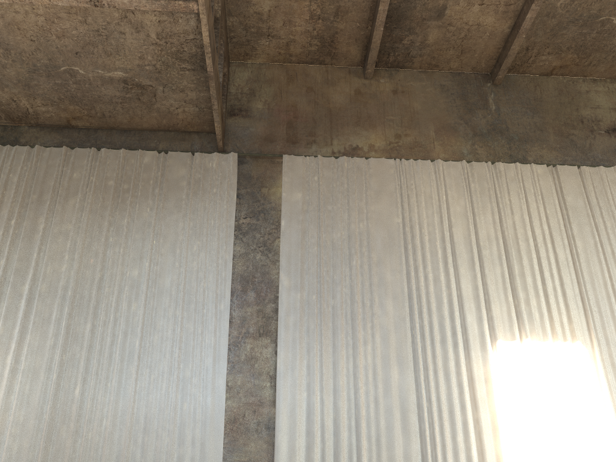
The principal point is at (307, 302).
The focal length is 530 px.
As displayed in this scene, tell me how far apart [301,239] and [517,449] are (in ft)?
18.4

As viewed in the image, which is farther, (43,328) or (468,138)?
(468,138)

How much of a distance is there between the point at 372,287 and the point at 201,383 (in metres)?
3.75

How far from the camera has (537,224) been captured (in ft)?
37.0

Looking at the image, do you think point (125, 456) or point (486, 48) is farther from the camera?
point (486, 48)

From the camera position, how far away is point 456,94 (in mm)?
12825

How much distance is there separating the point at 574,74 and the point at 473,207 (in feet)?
17.1

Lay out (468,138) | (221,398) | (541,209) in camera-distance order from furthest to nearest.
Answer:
(468,138), (541,209), (221,398)

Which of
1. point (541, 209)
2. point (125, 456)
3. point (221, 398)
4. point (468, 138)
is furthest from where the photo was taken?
point (468, 138)

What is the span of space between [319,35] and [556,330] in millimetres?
8292

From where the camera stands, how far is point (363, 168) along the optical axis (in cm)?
1154

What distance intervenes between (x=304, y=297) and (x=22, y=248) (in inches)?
218

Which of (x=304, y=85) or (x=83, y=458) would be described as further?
(x=304, y=85)

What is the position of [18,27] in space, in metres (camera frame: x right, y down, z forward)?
(-5.11, -4.87, 9.35)

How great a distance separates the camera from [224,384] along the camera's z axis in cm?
947

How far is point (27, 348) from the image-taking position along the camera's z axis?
9.42 meters

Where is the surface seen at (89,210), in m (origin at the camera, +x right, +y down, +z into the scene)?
(-4.40, -1.86, 10.63)

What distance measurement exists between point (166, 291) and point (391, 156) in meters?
5.81

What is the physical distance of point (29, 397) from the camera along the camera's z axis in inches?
360

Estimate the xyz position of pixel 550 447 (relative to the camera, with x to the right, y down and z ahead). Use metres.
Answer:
(4.32, 2.59, 9.43)

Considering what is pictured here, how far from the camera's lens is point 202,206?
10.9 m

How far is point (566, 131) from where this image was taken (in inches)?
495

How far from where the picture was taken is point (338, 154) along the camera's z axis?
467 inches
